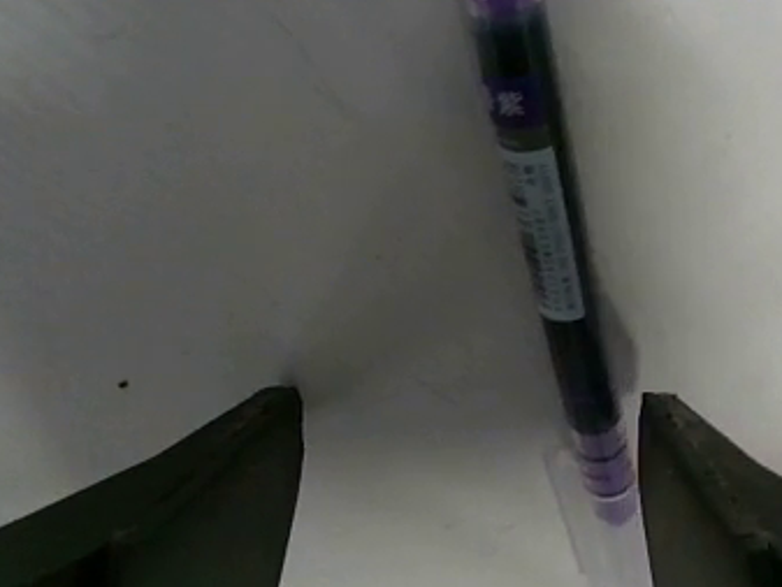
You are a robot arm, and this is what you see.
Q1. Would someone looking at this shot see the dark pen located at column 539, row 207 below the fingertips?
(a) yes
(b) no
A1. b

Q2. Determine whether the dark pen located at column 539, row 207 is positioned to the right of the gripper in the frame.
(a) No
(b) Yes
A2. b

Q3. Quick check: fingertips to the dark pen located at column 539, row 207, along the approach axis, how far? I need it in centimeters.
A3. 0.8 cm

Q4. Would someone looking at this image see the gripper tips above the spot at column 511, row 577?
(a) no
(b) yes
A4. b

